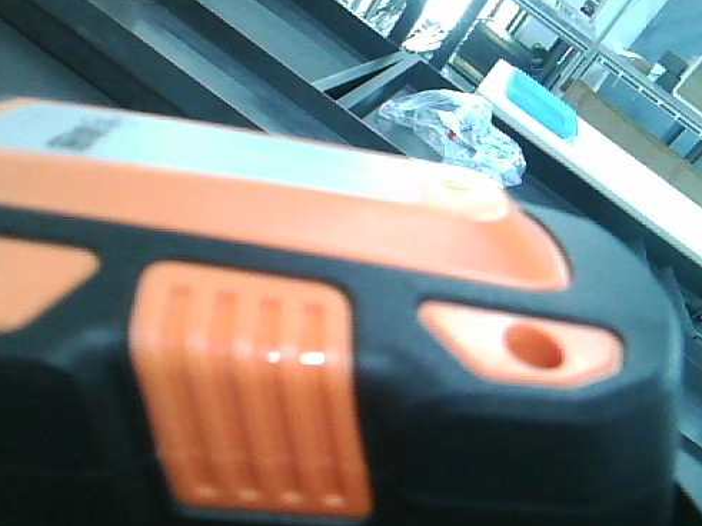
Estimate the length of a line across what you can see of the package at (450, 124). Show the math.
Real span ~ 31.0 cm
Edge pixels: (390, 101), (521, 152)
Apparent span = sqrt((521 - 390)**2 + (152 - 101)**2) = 141 px
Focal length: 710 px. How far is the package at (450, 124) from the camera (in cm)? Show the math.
Depth = focal length * real span / apparent span = 710 * 31.0 / 141 = 156.1 cm
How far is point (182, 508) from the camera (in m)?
0.066
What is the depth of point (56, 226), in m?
0.066
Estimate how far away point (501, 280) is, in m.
0.069
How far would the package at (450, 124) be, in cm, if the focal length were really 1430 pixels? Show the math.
Depth = focal length * real span / apparent span = 1430 * 31.0 / 141 = 314.4 cm
